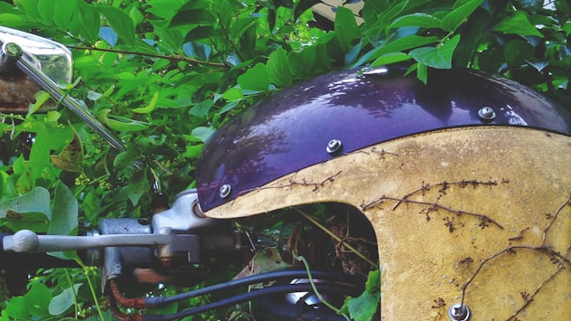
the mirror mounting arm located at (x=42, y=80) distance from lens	0.705 meters.
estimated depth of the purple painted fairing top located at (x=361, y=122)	0.606 meters.
